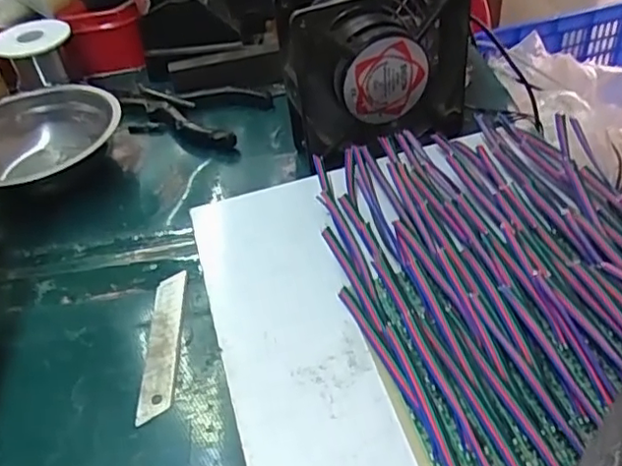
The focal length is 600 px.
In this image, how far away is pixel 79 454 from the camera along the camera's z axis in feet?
0.955

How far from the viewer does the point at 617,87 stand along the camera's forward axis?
828mm

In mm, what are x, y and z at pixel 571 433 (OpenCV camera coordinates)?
(102, 78, 234)

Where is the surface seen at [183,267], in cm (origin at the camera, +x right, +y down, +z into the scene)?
(-7.9, 2.2, 37.6)

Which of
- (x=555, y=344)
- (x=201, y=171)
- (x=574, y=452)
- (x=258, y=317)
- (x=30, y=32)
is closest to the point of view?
(x=574, y=452)

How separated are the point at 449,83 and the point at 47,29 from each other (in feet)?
1.090

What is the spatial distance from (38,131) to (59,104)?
0.087ft

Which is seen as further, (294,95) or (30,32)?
(30,32)

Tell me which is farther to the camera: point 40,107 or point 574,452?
point 40,107

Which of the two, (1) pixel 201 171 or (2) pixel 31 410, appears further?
(1) pixel 201 171

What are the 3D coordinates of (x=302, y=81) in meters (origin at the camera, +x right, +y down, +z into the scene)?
(-0.006, -0.101, 0.401)

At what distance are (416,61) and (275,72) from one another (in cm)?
16.1

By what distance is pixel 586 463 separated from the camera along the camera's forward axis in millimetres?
178

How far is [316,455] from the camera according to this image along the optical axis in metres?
0.238

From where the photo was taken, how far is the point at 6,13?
607 millimetres

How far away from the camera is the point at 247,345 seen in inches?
11.12

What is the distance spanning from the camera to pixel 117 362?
12.81 inches

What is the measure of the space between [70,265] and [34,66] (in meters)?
0.211

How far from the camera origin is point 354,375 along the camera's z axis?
0.870 feet

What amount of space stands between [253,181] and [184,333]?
145mm

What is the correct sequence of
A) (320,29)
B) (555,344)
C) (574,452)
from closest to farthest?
1. (574,452)
2. (555,344)
3. (320,29)

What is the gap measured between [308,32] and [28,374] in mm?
252

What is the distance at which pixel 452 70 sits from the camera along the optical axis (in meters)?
0.416
